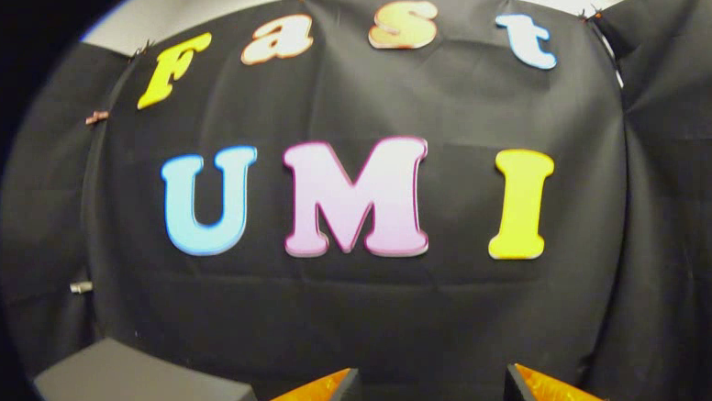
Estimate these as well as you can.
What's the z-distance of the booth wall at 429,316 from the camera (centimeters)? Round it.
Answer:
Approximately 69 centimeters.
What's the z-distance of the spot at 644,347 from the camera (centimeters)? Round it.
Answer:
Approximately 42 centimeters.
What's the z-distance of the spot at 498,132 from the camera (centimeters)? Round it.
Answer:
Approximately 68 centimeters.
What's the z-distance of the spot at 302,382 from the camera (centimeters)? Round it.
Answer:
Approximately 73 centimeters.
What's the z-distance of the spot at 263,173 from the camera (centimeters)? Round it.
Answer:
Approximately 75 centimeters.
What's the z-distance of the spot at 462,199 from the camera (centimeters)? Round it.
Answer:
Approximately 68 centimeters.
